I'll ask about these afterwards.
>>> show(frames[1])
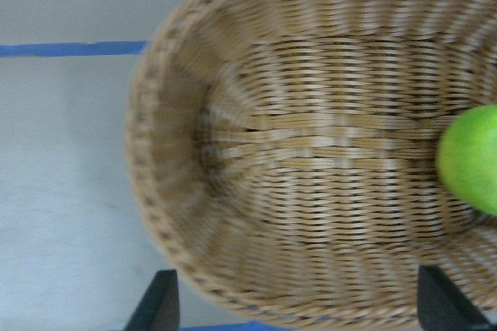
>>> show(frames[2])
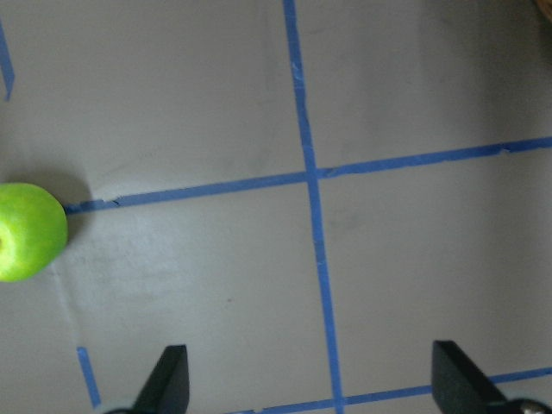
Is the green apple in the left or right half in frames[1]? right
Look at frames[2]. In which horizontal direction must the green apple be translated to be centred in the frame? right
